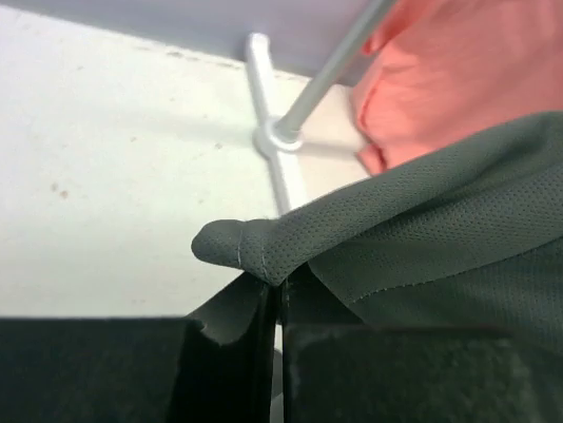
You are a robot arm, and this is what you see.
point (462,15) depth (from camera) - 53cm
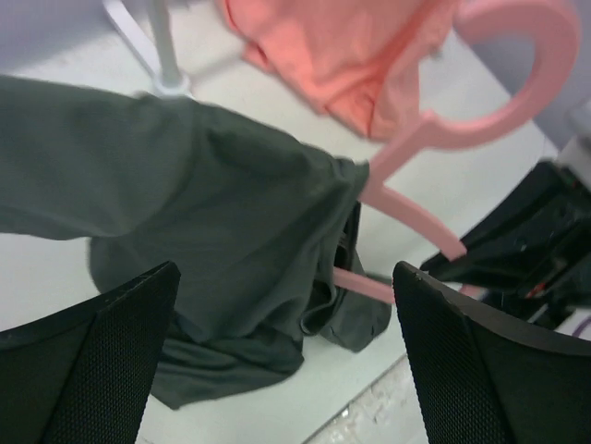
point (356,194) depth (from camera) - 21cm
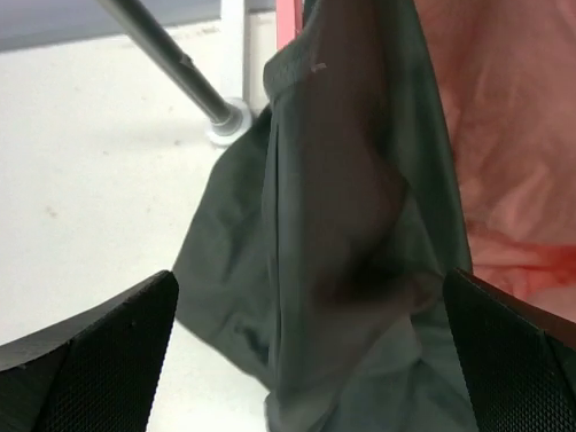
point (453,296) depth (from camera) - 14cm
